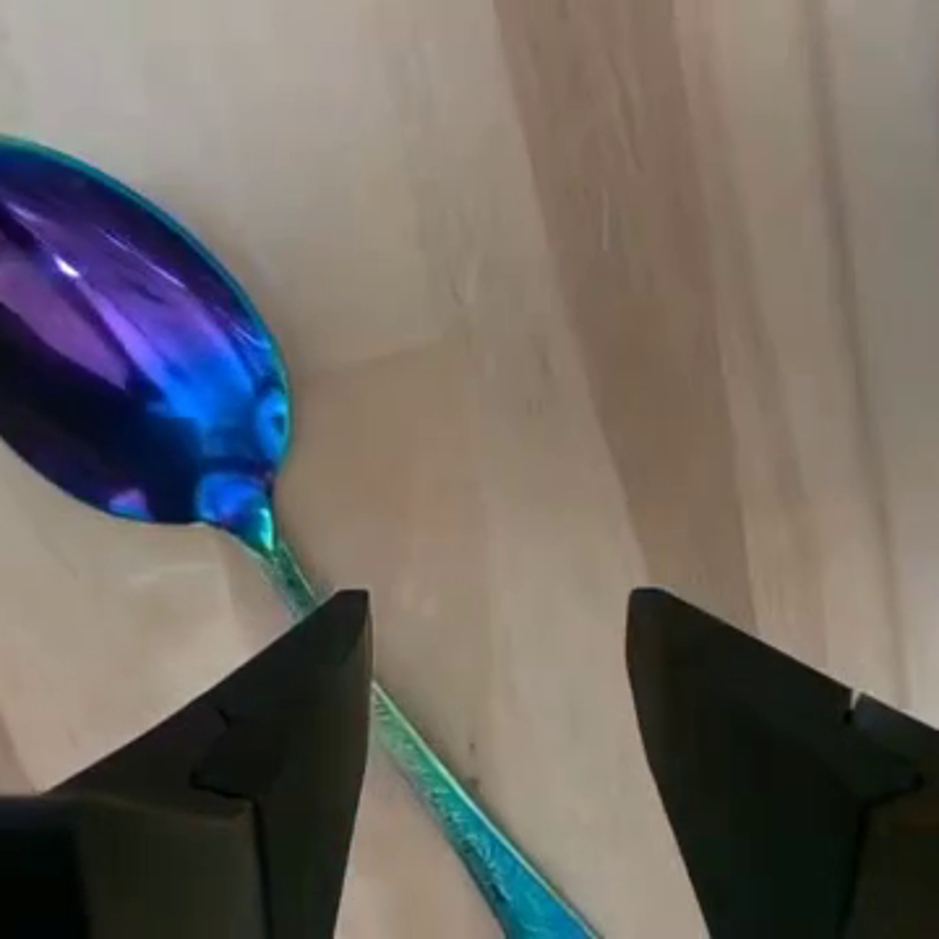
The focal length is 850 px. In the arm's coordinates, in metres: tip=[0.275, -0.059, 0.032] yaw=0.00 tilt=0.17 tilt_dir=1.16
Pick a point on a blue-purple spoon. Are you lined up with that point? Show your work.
Blue-purple spoon: at (100, 340)
Where the gripper would land: (477, 534)
Gap right in the image ~ -0.053 m
Gap up in the image ~ 0.035 m
Image right, in the arm's axes = (cos(yaw), sin(yaw)) = (cos(0.00), sin(0.00)) = (1.000, 0.000)
Image up, in the arm's axes = (-sin(yaw), cos(yaw)) = (0.000, 1.000)
Move = gap right * image right + gap up * image up = -0.053 * (1.000, 0.000) + 0.035 * (0.000, 1.000) = (-0.053, 0.035) m
Target = tip + move = (0.275, -0.059) + (-0.053, 0.035) = (0.222, -0.024) m
Distance to move = sqrt((-0.053)**2 + 0.035**2) = 0.064 m
Lined up (within 0.02 m)? 0.064 >= 0.02, so no
